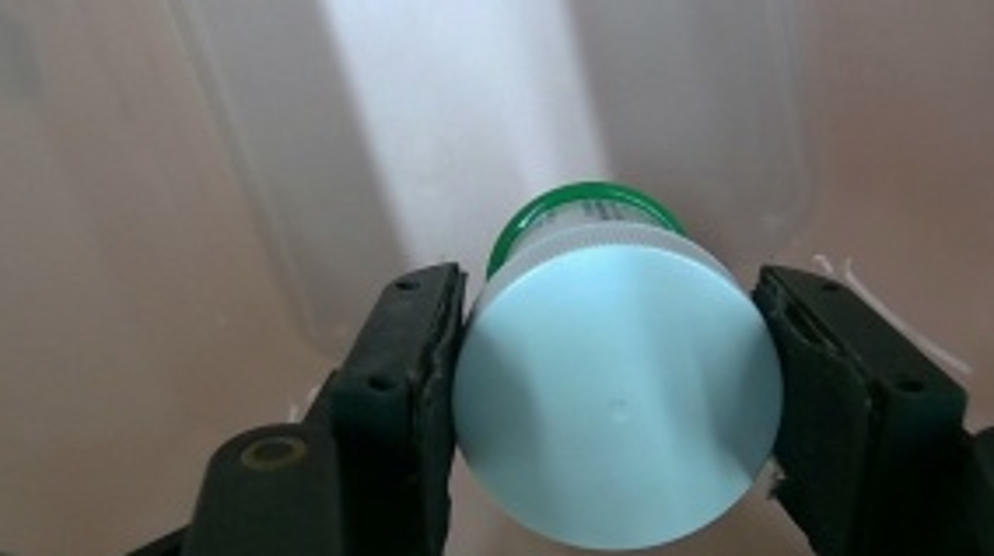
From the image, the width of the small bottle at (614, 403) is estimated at four centimetres.
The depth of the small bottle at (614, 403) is eight centimetres.
